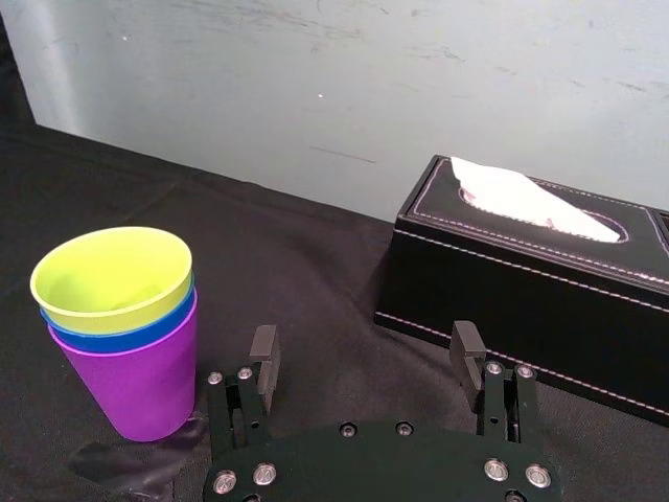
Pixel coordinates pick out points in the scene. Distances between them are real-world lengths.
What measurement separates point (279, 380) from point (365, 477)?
15.7 cm

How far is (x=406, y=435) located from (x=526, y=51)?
56.7 cm

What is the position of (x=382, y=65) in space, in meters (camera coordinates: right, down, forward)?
(0.065, -0.286, 0.610)

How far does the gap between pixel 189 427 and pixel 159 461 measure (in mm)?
23

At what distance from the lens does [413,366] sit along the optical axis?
281 mm

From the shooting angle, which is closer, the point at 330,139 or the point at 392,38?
the point at 392,38

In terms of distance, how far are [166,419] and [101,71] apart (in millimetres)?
842

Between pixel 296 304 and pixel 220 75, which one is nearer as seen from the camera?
pixel 296 304

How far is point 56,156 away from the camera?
0.487 meters

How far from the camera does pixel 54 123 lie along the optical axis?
89.9 cm

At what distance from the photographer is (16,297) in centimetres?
29.8

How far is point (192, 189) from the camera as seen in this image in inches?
17.92

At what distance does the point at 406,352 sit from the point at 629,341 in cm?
13.6

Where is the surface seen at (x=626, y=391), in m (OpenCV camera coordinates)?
(0.185, 0.086, 0.262)

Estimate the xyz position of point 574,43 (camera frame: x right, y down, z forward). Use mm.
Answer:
(295, -268, 510)

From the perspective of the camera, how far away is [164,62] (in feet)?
2.450

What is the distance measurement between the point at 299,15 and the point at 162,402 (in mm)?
604

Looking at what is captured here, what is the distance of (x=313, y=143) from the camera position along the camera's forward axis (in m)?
0.720

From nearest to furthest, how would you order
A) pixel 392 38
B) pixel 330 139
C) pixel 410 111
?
pixel 392 38
pixel 410 111
pixel 330 139

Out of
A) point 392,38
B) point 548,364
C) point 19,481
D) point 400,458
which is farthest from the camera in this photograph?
point 392,38

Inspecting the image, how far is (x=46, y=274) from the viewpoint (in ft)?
0.568

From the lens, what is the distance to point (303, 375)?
0.878ft
